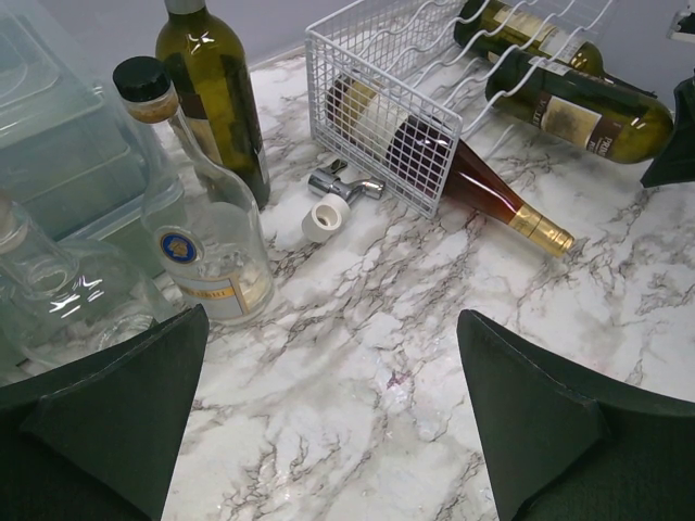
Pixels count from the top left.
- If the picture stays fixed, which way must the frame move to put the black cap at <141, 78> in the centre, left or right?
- Left
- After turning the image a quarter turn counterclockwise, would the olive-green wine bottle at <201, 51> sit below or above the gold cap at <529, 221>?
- Below
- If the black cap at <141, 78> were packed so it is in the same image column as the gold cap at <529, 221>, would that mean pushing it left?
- No
